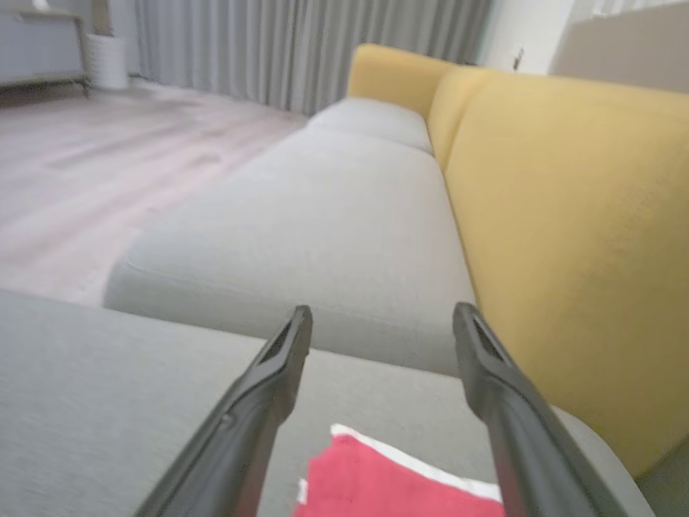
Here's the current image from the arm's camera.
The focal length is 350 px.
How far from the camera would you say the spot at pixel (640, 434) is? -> ~42.6 centimetres
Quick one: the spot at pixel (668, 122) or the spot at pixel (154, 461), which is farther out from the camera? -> the spot at pixel (668, 122)
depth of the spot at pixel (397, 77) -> ~236.2 centimetres
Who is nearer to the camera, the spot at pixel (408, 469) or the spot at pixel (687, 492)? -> the spot at pixel (408, 469)
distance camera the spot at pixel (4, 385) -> ~27.1 centimetres
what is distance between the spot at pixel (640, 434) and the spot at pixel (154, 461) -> ~57.7 centimetres
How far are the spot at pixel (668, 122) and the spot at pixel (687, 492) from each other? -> ~50.4 centimetres
